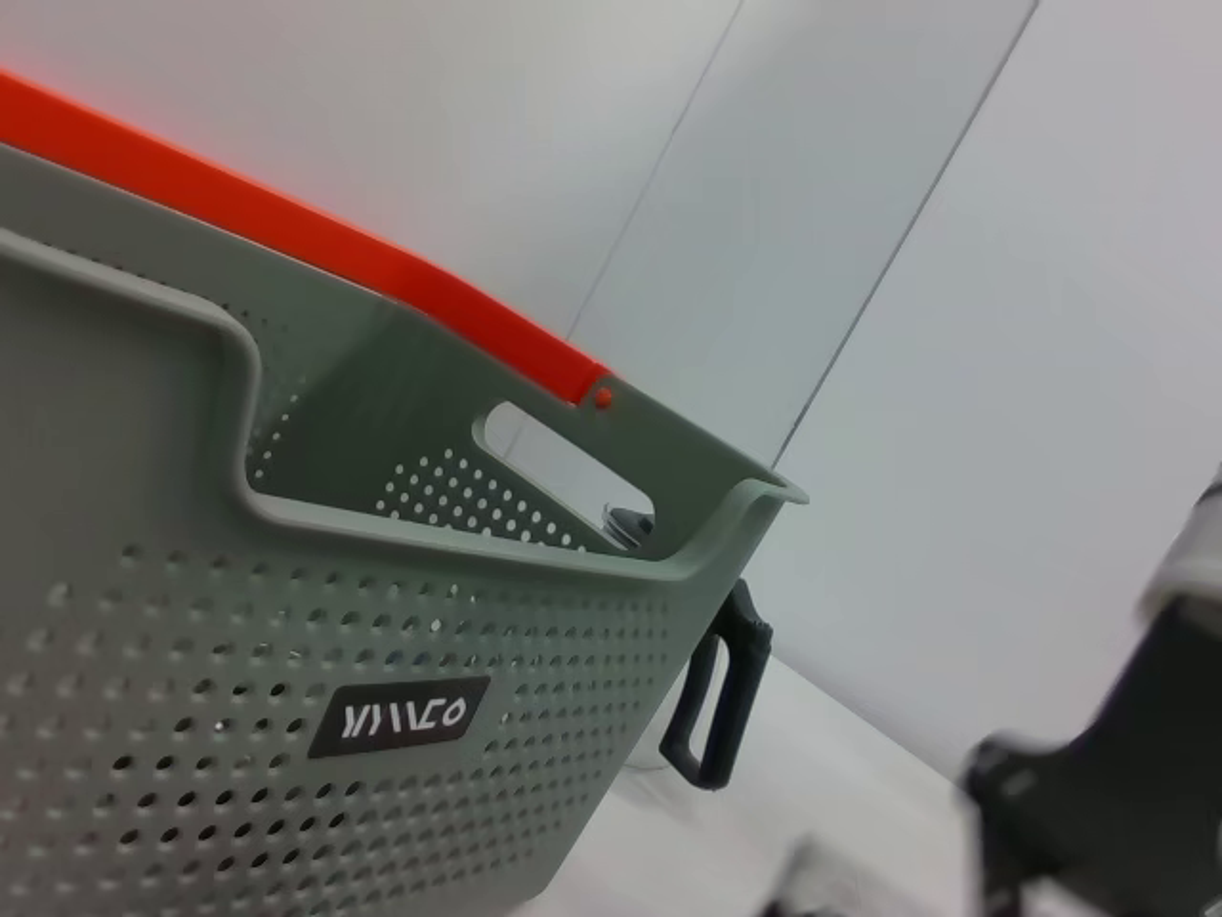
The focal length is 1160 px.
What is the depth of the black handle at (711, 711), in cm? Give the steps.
Actual span ≈ 9.8 cm
Edges: (689, 780), (750, 597)
Span in the image = √((750 - 689)² + (780 - 597)²) = 193 px
Depth = focal length × actual span / span in the image = 1160 × 9.8 / 193 = 58.9 cm
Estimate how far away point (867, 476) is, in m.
0.969
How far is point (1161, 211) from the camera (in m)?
0.866
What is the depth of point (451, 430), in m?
0.545
